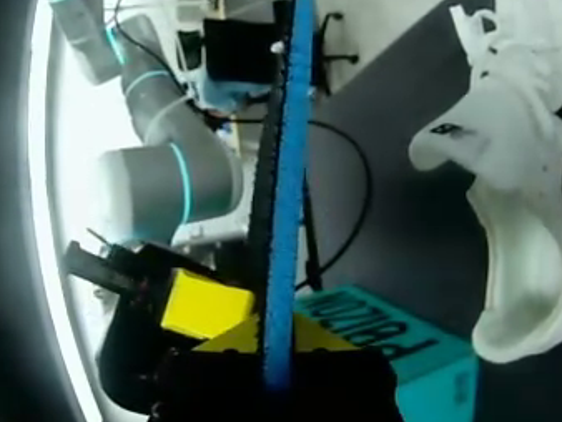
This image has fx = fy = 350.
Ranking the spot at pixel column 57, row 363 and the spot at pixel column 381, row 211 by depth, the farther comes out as the spot at pixel column 57, row 363.
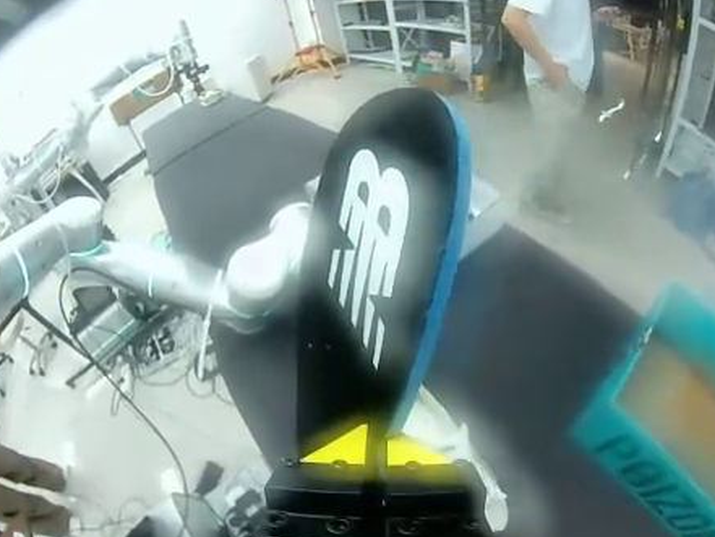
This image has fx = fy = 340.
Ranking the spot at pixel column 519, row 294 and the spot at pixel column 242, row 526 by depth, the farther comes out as the spot at pixel column 242, row 526.
